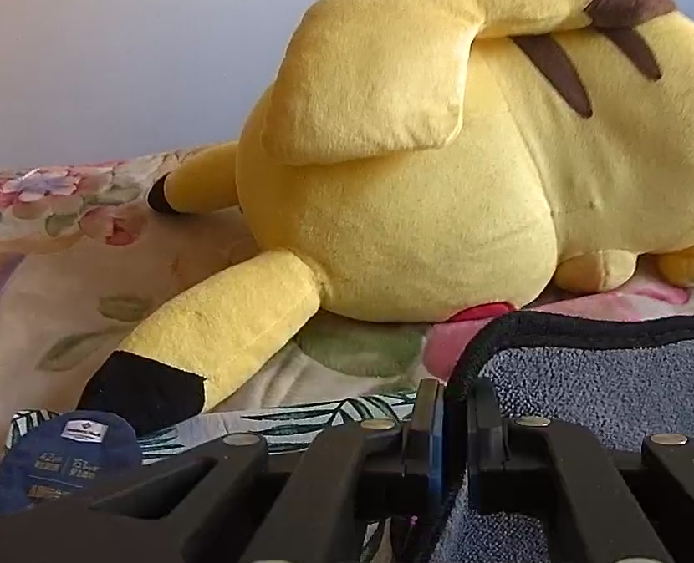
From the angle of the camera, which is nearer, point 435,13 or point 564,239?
point 435,13

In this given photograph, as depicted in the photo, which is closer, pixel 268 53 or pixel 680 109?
pixel 680 109

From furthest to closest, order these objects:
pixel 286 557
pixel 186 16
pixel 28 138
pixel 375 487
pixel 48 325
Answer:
pixel 28 138
pixel 186 16
pixel 48 325
pixel 375 487
pixel 286 557

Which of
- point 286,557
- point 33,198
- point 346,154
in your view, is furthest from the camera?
point 33,198

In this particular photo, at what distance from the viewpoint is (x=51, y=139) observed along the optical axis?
1451mm

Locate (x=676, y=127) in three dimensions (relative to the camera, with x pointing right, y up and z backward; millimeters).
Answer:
(217, 103, -365)

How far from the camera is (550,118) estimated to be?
38.0 cm

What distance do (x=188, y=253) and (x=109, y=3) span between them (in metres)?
1.052

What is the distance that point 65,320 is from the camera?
44.5 centimetres

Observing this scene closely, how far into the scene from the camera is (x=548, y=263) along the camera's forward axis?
15.86 inches

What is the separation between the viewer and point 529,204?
14.99 inches

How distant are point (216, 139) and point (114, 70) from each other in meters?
0.312

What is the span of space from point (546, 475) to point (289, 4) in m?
1.366

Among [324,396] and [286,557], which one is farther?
[324,396]

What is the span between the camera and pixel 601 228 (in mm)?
395

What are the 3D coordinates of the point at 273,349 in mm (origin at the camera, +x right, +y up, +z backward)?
(-43, -40, -363)

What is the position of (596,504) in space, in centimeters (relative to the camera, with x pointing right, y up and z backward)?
(3.1, -2.9, -7.2)

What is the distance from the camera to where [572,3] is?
0.365m

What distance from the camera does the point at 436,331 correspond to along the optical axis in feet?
1.296

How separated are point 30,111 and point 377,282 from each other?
4.586 ft

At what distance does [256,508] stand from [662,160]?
1.246 ft

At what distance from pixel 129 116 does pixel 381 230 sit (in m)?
1.255

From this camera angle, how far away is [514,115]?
378mm
